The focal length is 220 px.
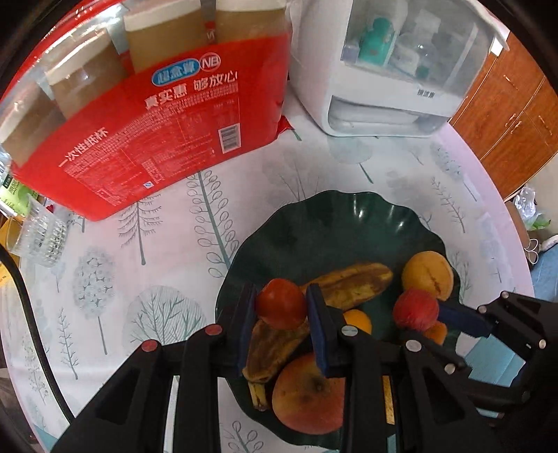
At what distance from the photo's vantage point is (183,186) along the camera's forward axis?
21.8cm

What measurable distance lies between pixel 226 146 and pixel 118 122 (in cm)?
11.8

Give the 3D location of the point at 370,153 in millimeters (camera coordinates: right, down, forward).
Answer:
(121, -107, 246)

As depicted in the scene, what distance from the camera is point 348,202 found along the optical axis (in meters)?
0.189

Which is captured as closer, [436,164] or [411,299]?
[411,299]

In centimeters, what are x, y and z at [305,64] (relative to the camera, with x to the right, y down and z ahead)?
(3.2, -19.7, 18.6)

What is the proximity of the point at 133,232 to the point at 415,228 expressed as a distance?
0.296 metres

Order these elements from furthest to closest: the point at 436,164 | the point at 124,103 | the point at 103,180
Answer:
the point at 436,164 > the point at 103,180 > the point at 124,103

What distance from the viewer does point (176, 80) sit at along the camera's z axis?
10.7 cm

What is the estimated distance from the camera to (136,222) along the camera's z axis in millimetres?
200

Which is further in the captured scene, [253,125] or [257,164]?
[257,164]

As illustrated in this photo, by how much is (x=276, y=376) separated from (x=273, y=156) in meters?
0.219

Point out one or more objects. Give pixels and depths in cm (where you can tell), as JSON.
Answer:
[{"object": "bench", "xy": [167, 265], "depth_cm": 18.5}, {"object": "small red tomato", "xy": [281, 304], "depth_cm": 10.7}, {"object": "cabinet", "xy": [513, 112]}, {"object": "cup pack", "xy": [157, 115], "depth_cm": 12.6}]

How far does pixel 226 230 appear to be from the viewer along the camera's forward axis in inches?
7.92

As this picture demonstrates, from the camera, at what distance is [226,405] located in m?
0.140

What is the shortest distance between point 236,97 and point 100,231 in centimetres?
21.5

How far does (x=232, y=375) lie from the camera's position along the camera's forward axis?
0.214ft

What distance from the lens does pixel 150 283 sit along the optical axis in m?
0.178
